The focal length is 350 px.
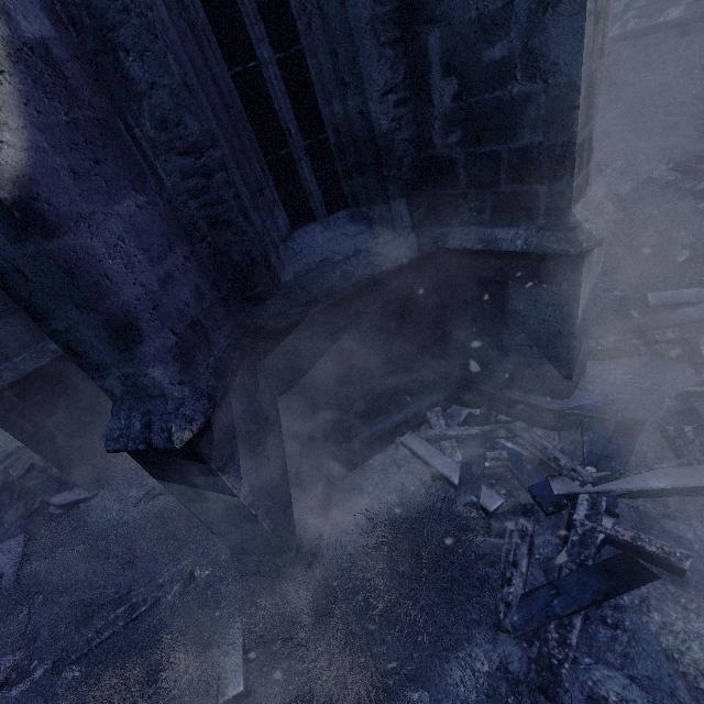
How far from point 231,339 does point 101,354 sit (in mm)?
982

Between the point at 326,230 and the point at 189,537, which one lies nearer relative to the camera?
the point at 326,230

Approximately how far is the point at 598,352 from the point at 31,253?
17.9ft

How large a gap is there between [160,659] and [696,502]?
4868 millimetres

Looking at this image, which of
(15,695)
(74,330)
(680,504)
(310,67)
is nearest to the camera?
(74,330)

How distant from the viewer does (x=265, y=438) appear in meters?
3.25

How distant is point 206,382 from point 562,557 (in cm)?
332

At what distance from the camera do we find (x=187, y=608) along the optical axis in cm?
329

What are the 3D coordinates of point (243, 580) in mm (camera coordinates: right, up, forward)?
(-1097, -2310, 3562)

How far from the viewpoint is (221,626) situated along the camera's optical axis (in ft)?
10.6

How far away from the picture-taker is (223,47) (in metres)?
2.69

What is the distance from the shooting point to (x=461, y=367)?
14.9ft

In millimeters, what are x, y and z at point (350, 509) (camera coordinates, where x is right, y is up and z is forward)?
(-19, -1846, 4117)

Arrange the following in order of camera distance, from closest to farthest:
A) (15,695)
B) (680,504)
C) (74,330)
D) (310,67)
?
(74,330) → (310,67) → (680,504) → (15,695)

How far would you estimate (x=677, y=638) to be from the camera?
8.28 feet

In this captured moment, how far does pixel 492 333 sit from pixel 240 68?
3.34 meters

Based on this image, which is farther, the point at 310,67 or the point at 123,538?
the point at 123,538

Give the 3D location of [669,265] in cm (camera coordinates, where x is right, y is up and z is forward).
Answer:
(481, 131, 533)

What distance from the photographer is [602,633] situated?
8.75 feet

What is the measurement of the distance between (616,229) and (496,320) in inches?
198

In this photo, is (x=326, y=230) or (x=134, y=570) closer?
(x=326, y=230)

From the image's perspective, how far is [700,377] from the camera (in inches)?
153

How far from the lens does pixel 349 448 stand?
14.4 ft
